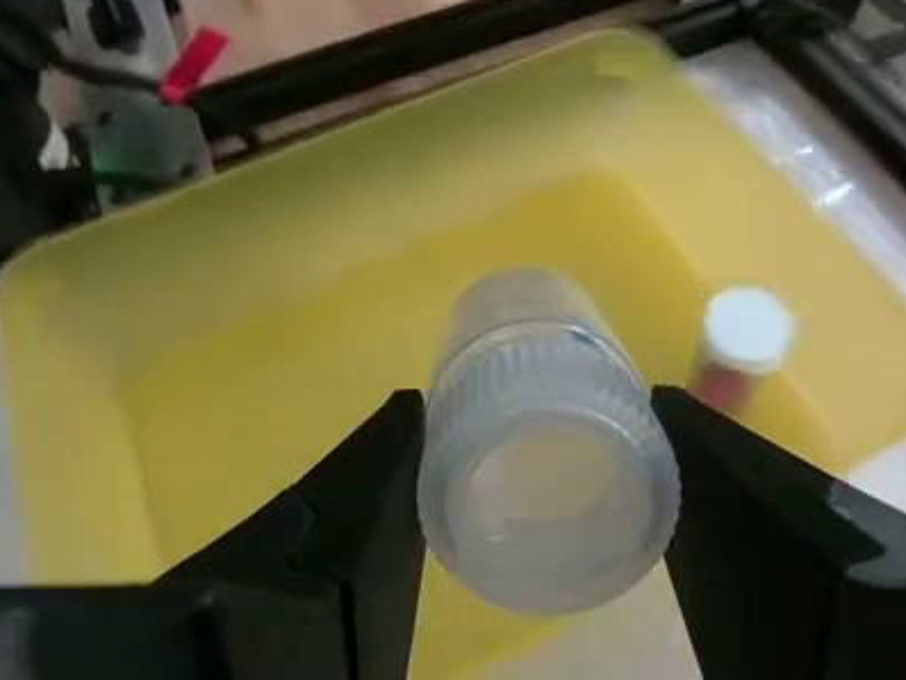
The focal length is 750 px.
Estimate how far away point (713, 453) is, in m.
0.083
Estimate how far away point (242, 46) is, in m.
0.378
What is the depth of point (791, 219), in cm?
24.2
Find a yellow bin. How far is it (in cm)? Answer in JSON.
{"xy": [328, 285], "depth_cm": 30.6}
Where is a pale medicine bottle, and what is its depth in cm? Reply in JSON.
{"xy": [552, 469], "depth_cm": 8.7}
